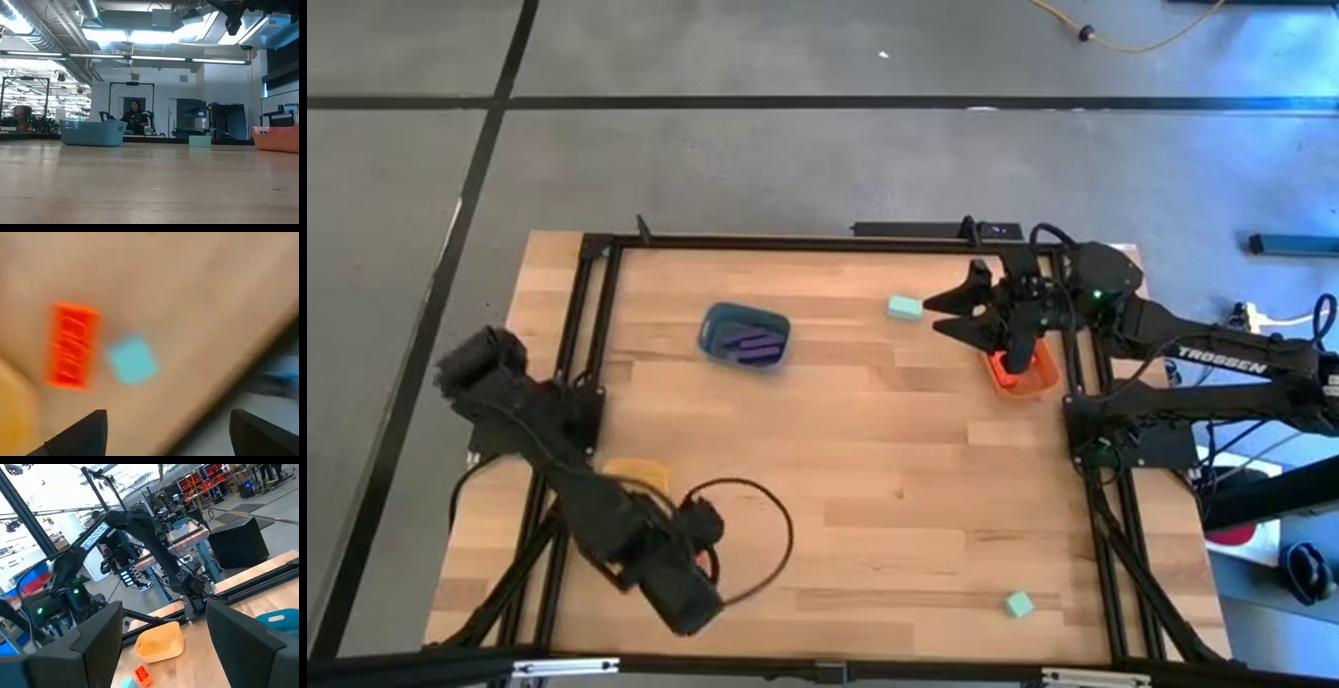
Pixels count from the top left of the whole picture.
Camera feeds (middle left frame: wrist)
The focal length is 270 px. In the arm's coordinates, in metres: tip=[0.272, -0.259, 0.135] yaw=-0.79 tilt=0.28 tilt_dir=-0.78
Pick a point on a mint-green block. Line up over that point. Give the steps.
Mint-green block: at (132, 359)
Where the gripper would land: (112, 353)
Error right in the image ≈ 0.015 m
Error up in the image ≈ -0.005 m
Image right, in the arm's axes = (cos(yaw), sin(yaw)) = (cos(-0.79), sin(-0.79)) = (0.704, -0.710)
Image up, in the arm's axes = (-sin(yaw), cos(yaw)) = (0.710, 0.704)
Move = error right * image right + error up * image up = 0.015 * (0.704, -0.710) + (-0.005) * (0.710, 0.704) = (0.007, -0.014) m
New position = tip + move = (0.272, -0.259) + (0.007, -0.014) = (0.279, -0.273) m
Length of the move = sqrt(0.007^2 + (-0.014)^2) = 0.016 m
Lined up already (within 0.02 m)? 0.016 < 0.02, so yes
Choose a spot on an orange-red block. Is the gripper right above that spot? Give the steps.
Orange-red block: at (71, 345)
Where the gripper would land: (112, 353)
Error right in the image ≈ -0.030 m
Error up in the image ≈ 0.007 m
Image right, in the arm's axes = (cos(yaw), sin(yaw)) = (cos(-0.79), sin(-0.79)) = (0.704, -0.710)
Image up, in the arm's axes = (-sin(yaw), cos(yaw)) = (0.710, 0.704)
Move = error right * image right + error up * image up = -0.030 * (0.704, -0.710) + 0.007 * (0.710, 0.704) = (-0.016, 0.026) m
New position = tip + move = (0.272, -0.259) + (-0.016, 0.026) = (0.256, -0.233) m
Length of the move = sqrt((-0.016)^2 + 0.026^2) = 0.031 m
Lined up (within 0.02 m)? 0.031 >= 0.02, so no
